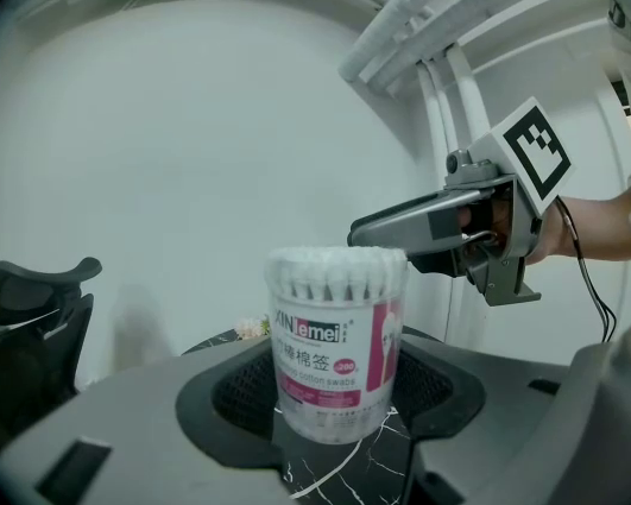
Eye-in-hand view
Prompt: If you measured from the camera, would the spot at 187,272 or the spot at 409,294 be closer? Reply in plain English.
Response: Between the spot at 187,272 and the spot at 409,294, the one more in the foreground is the spot at 187,272.

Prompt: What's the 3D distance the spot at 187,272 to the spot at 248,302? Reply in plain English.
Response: The real-world distance between the spot at 187,272 and the spot at 248,302 is approximately 26.7cm.

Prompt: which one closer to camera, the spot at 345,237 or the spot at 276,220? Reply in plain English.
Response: In the depth comparison of the spot at 345,237 and the spot at 276,220, the closer one is the spot at 276,220.

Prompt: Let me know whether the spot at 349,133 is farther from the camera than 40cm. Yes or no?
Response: Yes.

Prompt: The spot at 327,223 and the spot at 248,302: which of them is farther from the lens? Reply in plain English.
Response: Of the spot at 327,223 and the spot at 248,302, the one farther from the camera is the spot at 327,223.

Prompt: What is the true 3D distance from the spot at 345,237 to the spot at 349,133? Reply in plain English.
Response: Straight-line distance, the spot at 345,237 to the spot at 349,133: 55.9cm.

